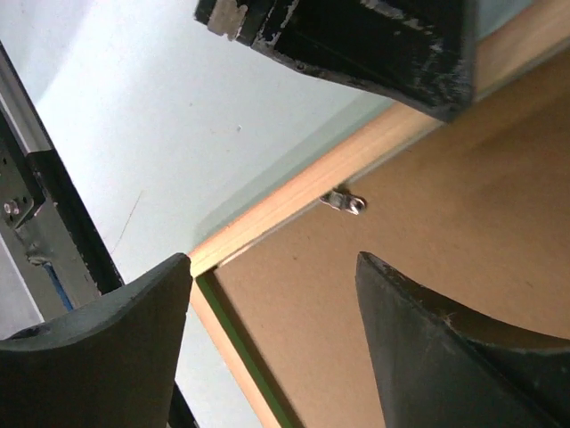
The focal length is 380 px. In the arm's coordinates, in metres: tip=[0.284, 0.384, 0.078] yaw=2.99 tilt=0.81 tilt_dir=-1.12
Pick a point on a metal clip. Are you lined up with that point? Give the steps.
Metal clip: pixel (340, 200)
Spot straight below the gripper: (323, 229)
Gap right in the picture ~ 0.009 m
Gap up in the picture ~ 0.016 m
Picture right, in the arm's axes = (cos(yaw), sin(yaw)) = (cos(2.99), sin(2.99)) = (-0.989, 0.151)
Picture up, in the arm's axes = (-sin(yaw), cos(yaw)) = (-0.151, -0.989)
Move = gap right * picture right + gap up * picture up = 0.009 * (-0.989, 0.151) + 0.016 * (-0.151, -0.989) = (-0.011, -0.014) m
Target = tip + move = (0.284, 0.384) + (-0.011, -0.014) = (0.273, 0.370) m
Distance to move = sqrt((-0.011)**2 + (-0.014)**2) = 0.018 m
Lined up (within 0.02 m)? 0.018 < 0.02, so yes
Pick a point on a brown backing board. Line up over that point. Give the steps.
Brown backing board: pixel (505, 218)
Spot straight below the gripper: (323, 229)
Gap right in the picture ~ 0.076 m
Gap up in the picture ~ 0.017 m
Picture right, in the arm's axes = (cos(yaw), sin(yaw)) = (cos(2.99), sin(2.99)) = (-0.989, 0.151)
Picture up, in the arm's axes = (-sin(yaw), cos(yaw)) = (-0.151, -0.989)
Move = gap right * picture right + gap up * picture up = 0.076 * (-0.989, 0.151) + 0.017 * (-0.151, -0.989) = (-0.078, -0.005) m
Target = tip + move = (0.284, 0.384) + (-0.078, -0.005) = (0.206, 0.379) m
Distance to move = sqrt((-0.078)**2 + (-0.005)**2) = 0.078 m
Lined up before moving (within 0.02 m)? 0.078 >= 0.02, so no
